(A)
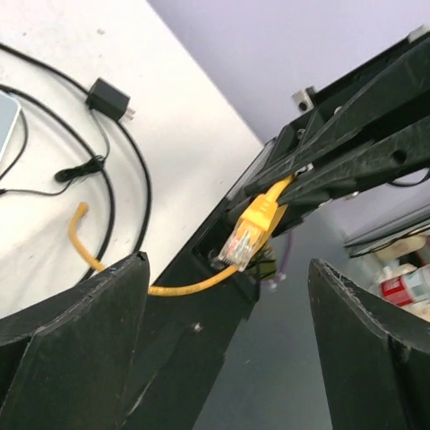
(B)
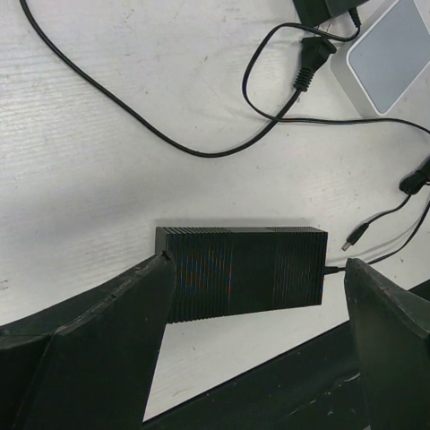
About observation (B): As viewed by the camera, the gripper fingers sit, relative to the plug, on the left.
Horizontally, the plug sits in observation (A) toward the left.
